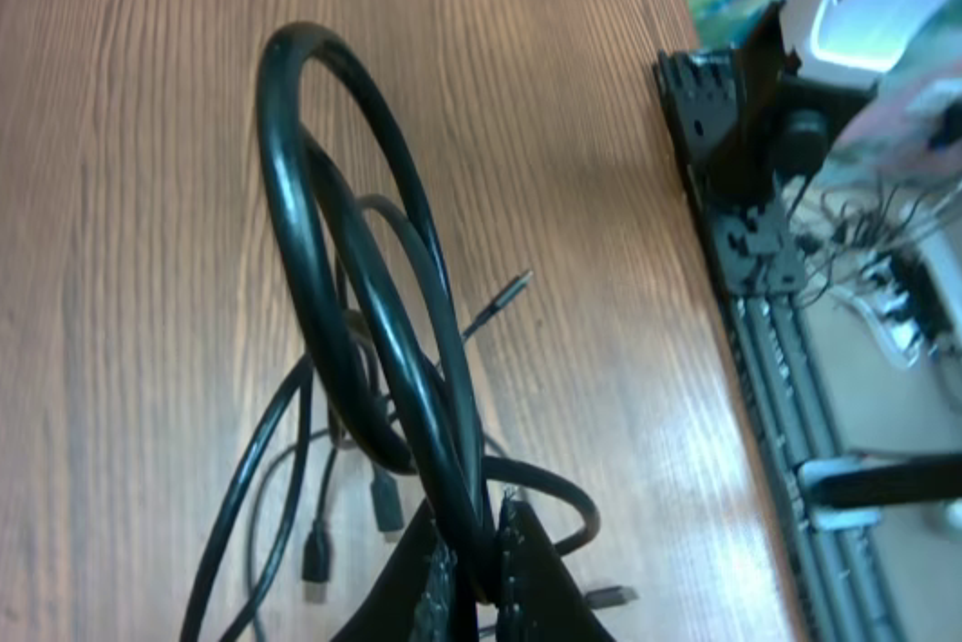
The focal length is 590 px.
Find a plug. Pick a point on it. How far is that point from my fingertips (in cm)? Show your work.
Where the fingertips would meet: pixel (482, 525), depth ≈ 9.5 cm
Plug: pixel (315, 552), depth ≈ 36.7 cm
Forward = object depth − fingertip depth = 36.7 − 9.5 = 27.2 cm
Right of the fingertips ≈ -10.7 cm
Down from the fingertips ≈ 11.4 cm
Straight-line distance = √(forward² + right² + down²) = √(27.2² + (-10.7)² + 11.4²) = 31.4 cm
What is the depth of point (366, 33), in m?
0.529
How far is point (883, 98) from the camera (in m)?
1.297
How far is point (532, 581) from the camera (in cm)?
6.6
